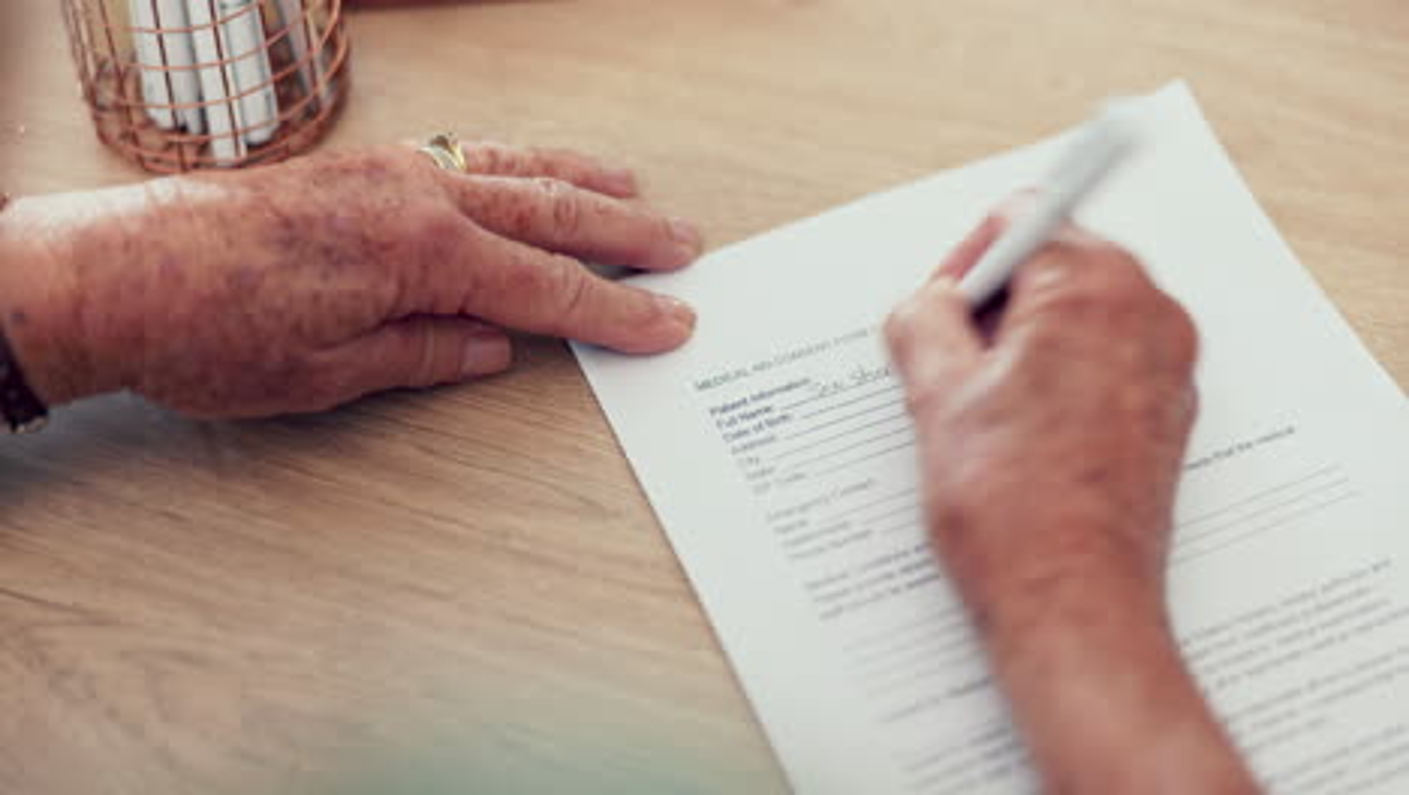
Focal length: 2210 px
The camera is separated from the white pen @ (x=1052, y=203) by sixty-nine centimetres.
